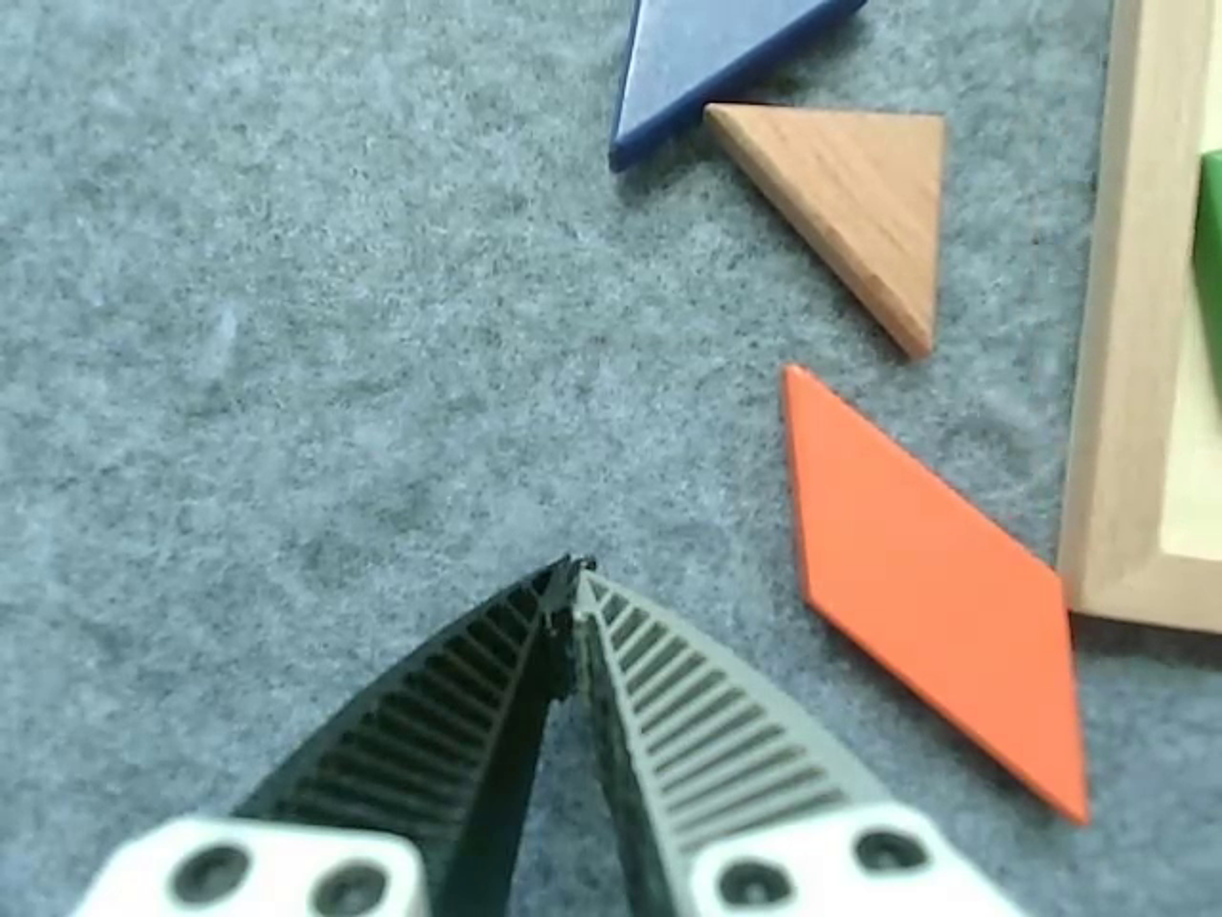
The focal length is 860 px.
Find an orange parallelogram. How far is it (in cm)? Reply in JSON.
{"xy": [936, 583], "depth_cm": 12.0}
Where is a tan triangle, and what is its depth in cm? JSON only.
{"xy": [860, 191], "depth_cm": 12.4}
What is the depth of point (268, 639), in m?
0.134
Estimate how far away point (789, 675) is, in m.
0.130
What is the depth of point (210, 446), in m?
0.136
